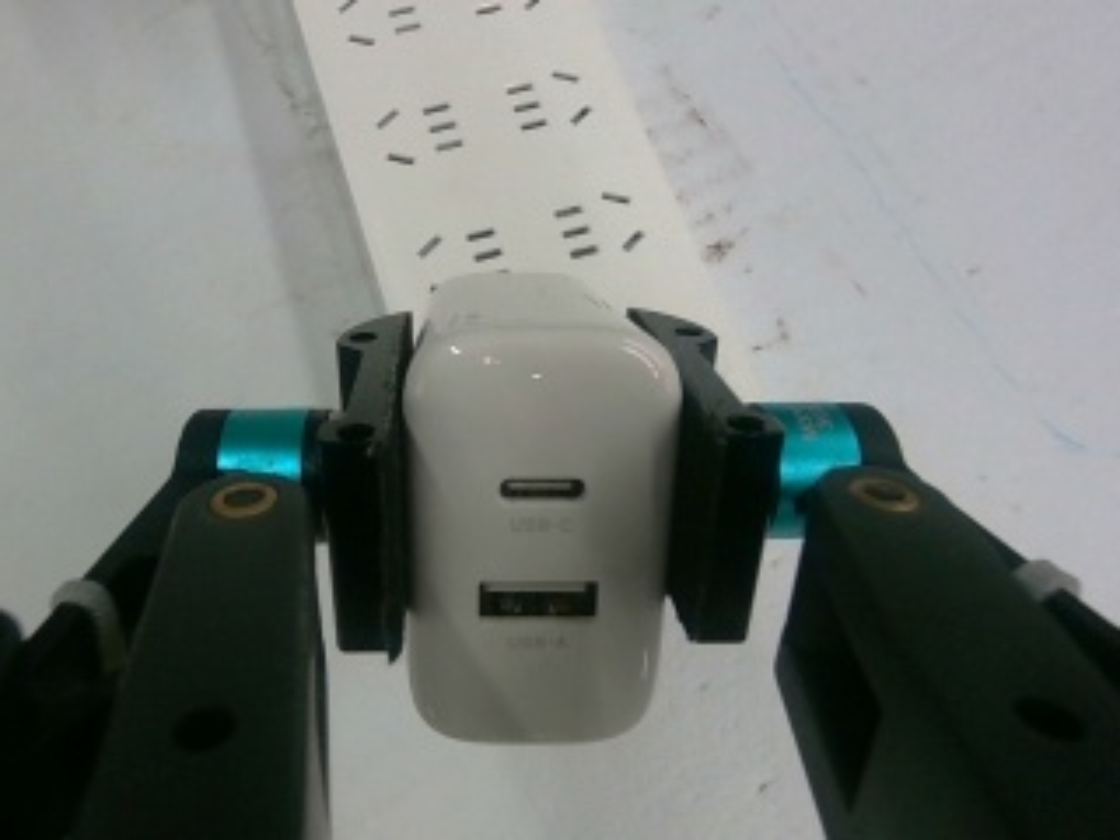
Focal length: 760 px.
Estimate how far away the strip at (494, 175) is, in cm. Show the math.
Actual size ≈ 8.4 cm
Opposite edges: (361, 216), (642, 131)
Size in the image = √((642 − 361)² + (216 − 131)²) = 294 px
Distance from the camera = focal length × actual size ÷ size in the image = 760 × 8.4 ÷ 294 = 21.7 cm
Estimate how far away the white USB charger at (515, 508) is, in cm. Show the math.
Actual size ≈ 3.2 cm
Opposite edges: (412, 507), (671, 510)
Size in the image = √((671 − 412)² + (510 − 507)²) = 259 px
Distance from the camera = focal length × actual size ÷ size in the image = 760 × 3.2 ÷ 259 = 9.4 cm
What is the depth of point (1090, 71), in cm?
26.6
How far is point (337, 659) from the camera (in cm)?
20.2
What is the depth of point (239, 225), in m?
0.24
